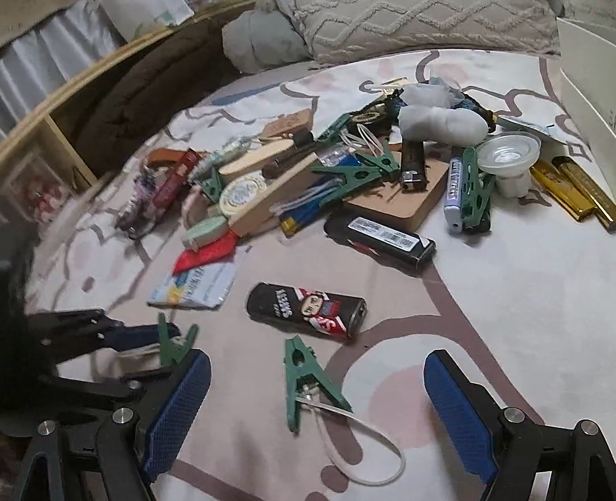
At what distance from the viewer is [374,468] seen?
0.338ft

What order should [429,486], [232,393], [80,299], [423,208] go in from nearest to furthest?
[429,486] → [232,393] → [423,208] → [80,299]

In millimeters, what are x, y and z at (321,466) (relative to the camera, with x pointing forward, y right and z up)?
(111, 5, -98)

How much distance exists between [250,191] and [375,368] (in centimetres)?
19.6

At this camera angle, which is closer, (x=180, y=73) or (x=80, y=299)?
(x=80, y=299)

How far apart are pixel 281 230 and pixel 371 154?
10.0 centimetres

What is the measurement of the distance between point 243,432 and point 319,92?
0.466 m

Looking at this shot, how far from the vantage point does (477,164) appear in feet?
0.536

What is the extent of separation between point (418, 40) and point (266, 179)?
1.949 feet

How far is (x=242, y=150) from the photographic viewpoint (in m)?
0.335

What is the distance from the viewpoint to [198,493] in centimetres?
11.4

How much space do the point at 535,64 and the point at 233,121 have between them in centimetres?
51.1

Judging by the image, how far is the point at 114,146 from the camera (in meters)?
0.596

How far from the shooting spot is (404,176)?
200 mm

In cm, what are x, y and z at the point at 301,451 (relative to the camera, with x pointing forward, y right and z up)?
(11.9, -0.4, -9.5)

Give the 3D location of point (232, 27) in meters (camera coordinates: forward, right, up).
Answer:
(0.731, -0.240, 0.700)

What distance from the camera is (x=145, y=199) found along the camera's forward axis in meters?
0.343

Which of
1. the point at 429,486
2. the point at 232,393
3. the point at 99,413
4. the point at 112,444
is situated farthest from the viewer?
the point at 232,393

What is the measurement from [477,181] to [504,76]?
266mm

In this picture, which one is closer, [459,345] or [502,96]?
[459,345]

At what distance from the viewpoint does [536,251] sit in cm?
14.2

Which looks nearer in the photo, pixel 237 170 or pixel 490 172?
pixel 490 172

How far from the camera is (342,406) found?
128 millimetres
